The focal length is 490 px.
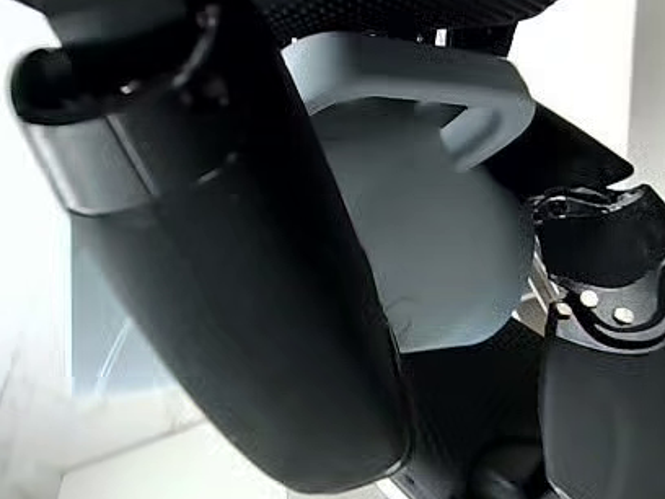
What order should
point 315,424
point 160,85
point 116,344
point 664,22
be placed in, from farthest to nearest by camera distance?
point 664,22 > point 116,344 > point 315,424 > point 160,85

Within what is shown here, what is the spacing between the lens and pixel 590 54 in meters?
0.331

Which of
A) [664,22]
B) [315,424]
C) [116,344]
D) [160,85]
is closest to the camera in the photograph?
[160,85]

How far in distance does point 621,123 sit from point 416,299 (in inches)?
11.99

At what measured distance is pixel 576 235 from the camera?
11.9 centimetres

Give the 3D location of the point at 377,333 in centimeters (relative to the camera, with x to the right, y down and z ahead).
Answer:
(0.7, 1.3, 8.0)

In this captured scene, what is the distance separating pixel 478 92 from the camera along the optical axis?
0.100 m

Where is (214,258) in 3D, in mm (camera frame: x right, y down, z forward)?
(-15, 1, 64)

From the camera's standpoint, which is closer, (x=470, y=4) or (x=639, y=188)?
(x=470, y=4)

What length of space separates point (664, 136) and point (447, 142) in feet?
1.056

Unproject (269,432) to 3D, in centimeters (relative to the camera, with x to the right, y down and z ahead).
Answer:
(-1.0, 2.8, 8.1)

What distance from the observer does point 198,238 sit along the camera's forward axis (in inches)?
2.46

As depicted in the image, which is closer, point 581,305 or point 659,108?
point 581,305

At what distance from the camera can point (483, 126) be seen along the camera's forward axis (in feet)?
0.360

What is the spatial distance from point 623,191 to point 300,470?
0.310 feet

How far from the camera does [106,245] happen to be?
64 mm

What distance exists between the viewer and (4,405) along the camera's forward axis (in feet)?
4.025

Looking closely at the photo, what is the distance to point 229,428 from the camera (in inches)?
3.18

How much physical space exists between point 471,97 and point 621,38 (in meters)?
0.261

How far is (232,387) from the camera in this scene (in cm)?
7.5

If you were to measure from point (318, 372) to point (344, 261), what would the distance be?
0.017 meters

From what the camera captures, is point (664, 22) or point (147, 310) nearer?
point (147, 310)

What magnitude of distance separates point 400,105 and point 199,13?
0.065 meters
